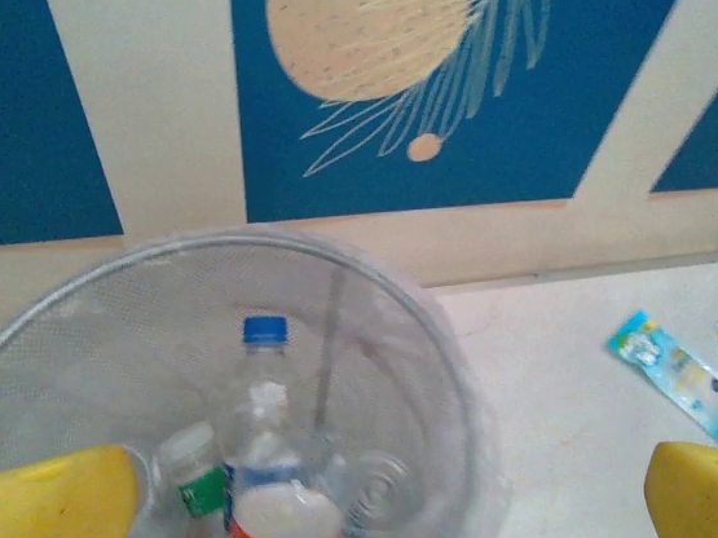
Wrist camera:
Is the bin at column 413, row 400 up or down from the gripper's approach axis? down
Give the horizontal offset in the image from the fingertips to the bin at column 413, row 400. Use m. right: 0.017 m
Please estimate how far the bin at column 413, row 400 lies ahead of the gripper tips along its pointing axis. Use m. 0.187 m
